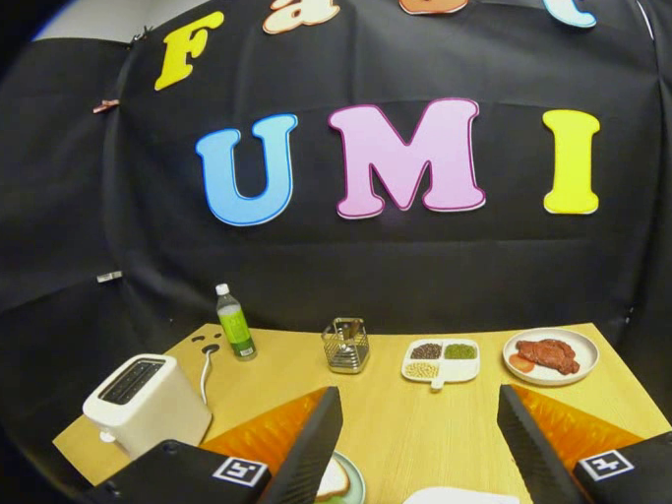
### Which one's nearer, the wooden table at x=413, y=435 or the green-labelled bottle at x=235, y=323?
That's the wooden table.

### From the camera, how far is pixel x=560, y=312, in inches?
Around 27.1 inches.

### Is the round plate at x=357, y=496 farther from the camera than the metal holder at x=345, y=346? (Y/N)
N.

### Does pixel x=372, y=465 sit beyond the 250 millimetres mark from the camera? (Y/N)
Y.

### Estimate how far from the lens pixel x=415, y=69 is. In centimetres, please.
Estimated at 66.4 centimetres.

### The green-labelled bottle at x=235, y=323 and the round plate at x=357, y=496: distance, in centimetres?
approx 52.6 centimetres

